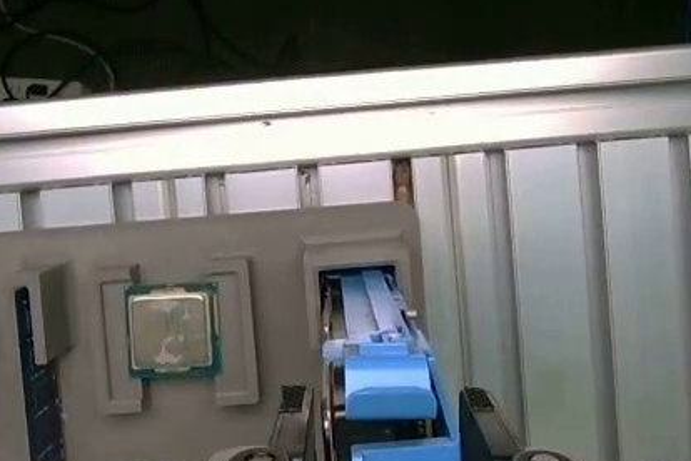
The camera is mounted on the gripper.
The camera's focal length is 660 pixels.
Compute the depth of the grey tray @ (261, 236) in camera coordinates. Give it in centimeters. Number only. 27.7
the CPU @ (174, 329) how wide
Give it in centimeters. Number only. 3.7
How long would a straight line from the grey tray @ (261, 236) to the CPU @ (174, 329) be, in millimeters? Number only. 51
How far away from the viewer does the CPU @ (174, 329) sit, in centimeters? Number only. 26.4
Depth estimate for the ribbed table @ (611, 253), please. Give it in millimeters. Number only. 284
